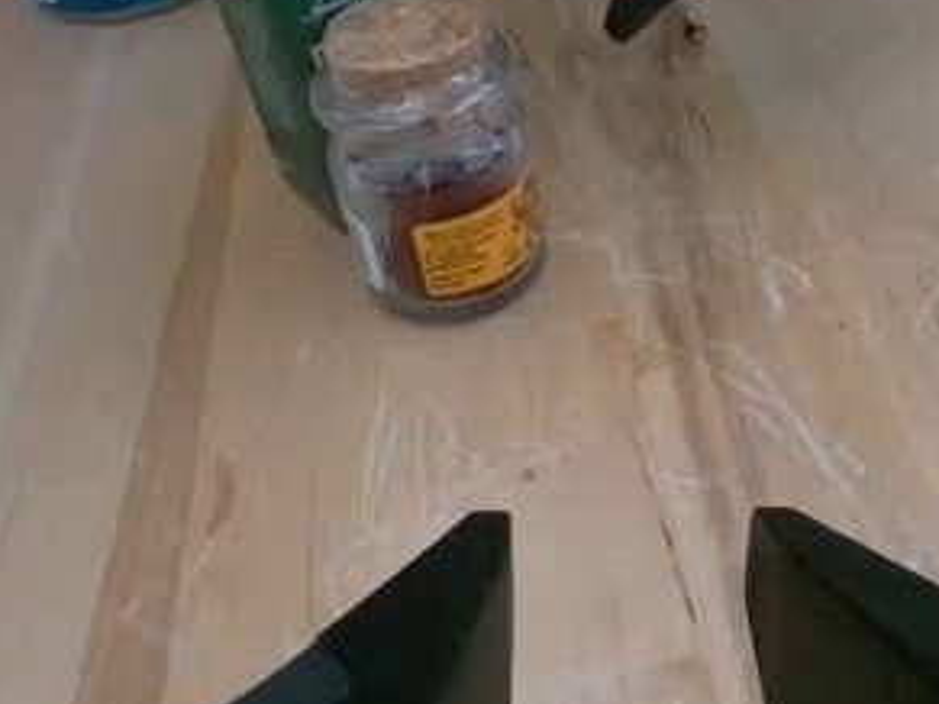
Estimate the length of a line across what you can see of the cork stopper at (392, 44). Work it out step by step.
Physical size ≈ 3.2 cm
Endpoints: (327, 66), (483, 14)
Size in the image = √((483 - 327)² + (66 - 14)²) = 164 px
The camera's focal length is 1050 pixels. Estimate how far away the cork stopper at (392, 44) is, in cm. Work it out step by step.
Distance = focal length × physical size / size in the image = 1050 × 3.2 / 164 = 20.5 cm
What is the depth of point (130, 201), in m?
0.27
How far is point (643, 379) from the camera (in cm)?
20.5
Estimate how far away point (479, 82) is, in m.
0.20
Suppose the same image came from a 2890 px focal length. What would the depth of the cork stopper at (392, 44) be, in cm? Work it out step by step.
Distance = focal length × physical size / size in the image = 2890 × 3.2 / 164 = 56.4 cm
